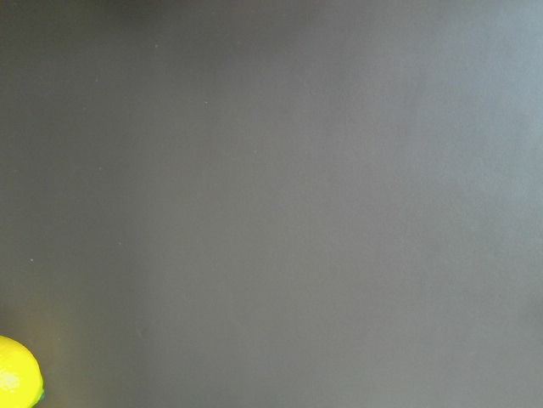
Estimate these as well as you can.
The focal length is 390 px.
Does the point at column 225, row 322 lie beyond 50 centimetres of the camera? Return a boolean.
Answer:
False
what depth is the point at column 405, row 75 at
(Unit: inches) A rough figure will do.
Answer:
It's 14 inches away.
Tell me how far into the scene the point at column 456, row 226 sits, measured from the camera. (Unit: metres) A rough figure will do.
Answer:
Its depth is about 0.38 metres.
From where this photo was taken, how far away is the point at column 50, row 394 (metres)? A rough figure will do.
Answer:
0.35 metres, roughly.
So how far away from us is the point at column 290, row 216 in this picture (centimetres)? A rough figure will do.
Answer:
About 35 centimetres from the camera.
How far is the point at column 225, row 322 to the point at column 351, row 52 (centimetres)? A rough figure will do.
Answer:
Best guess: 26 centimetres.
